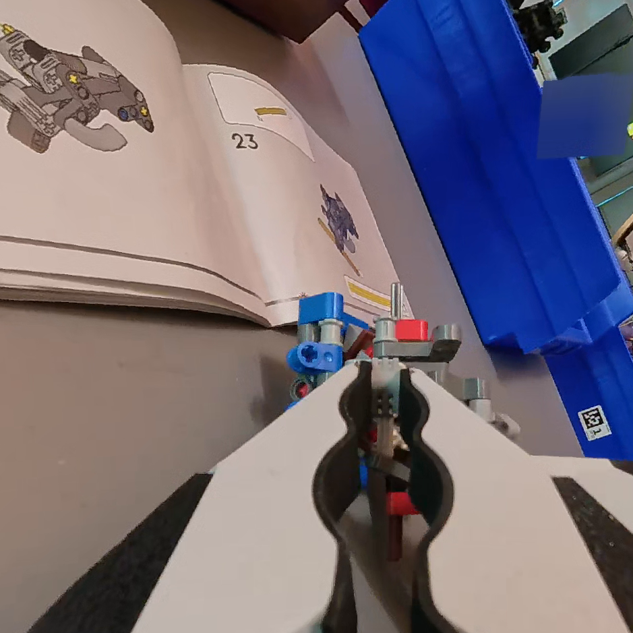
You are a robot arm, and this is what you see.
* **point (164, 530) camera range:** 8.3 cm.
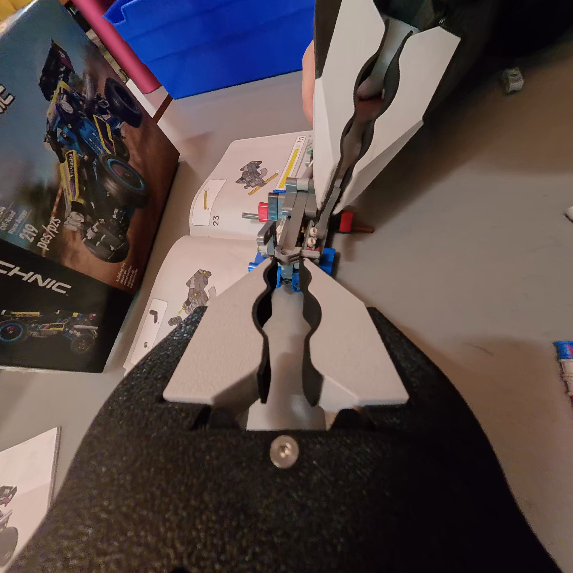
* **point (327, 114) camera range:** 12.7 cm.
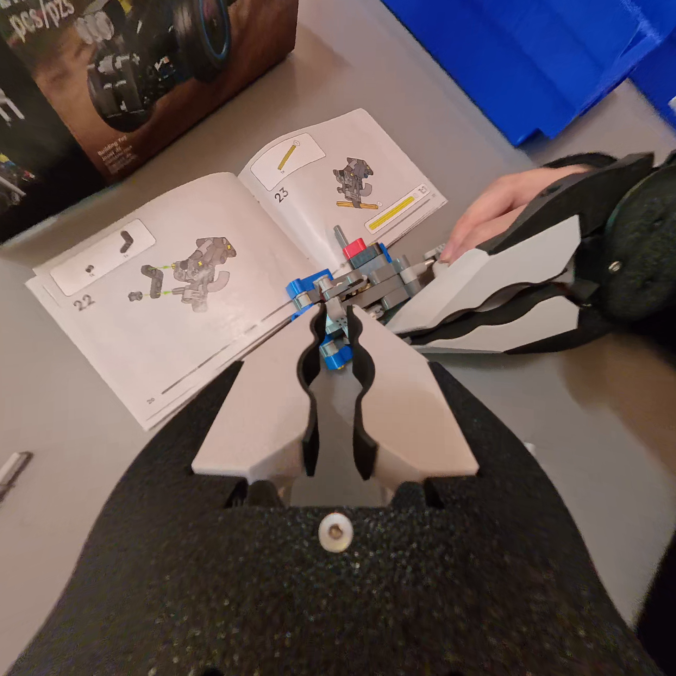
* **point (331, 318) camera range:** 15.5 cm.
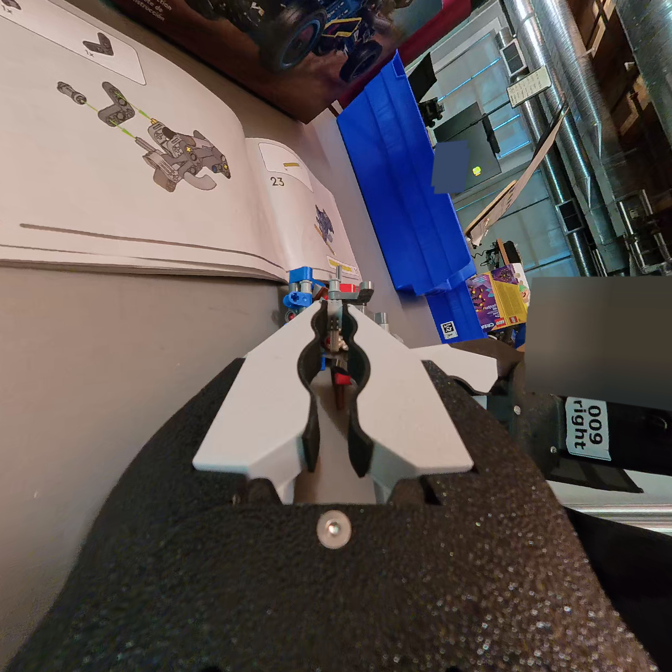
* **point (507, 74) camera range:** 499.6 cm.
